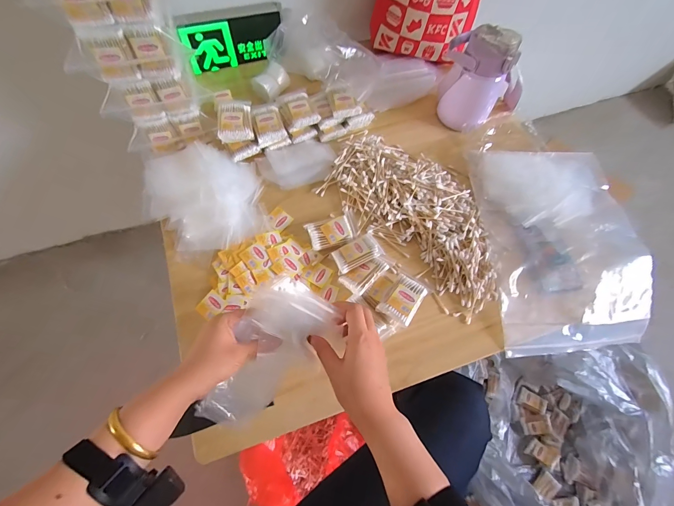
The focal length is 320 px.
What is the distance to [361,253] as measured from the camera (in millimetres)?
535

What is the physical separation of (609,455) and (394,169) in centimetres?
93.1

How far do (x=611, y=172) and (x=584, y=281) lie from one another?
92.7cm

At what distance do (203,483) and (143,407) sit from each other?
28.87 inches

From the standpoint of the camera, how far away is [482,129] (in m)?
0.679

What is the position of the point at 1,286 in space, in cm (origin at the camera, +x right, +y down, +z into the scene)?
(-103.8, 10.3, 99.0)

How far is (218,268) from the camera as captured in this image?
1.794ft

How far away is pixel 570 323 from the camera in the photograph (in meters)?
0.530

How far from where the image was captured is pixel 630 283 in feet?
1.806

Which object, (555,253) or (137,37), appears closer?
(137,37)

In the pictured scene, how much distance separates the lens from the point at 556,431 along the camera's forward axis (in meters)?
0.888

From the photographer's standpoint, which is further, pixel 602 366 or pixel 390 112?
pixel 602 366

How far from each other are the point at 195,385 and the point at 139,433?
0.207 feet

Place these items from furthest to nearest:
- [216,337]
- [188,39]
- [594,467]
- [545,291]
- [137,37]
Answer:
[594,467] > [188,39] > [545,291] > [137,37] > [216,337]

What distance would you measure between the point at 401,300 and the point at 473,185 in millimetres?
285

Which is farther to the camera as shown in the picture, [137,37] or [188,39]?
[188,39]

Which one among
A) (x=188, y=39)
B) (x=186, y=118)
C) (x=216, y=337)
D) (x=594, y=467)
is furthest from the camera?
(x=594, y=467)

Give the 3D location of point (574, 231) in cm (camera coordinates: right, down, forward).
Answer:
(43.8, -3.9, 58.7)

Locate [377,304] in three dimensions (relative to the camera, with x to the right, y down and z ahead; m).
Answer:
(0.065, 0.082, 0.510)

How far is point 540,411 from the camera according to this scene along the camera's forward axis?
0.893 m

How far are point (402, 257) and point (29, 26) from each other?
107.6 centimetres

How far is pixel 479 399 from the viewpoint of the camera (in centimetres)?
48.8

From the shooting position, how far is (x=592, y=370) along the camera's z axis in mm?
875
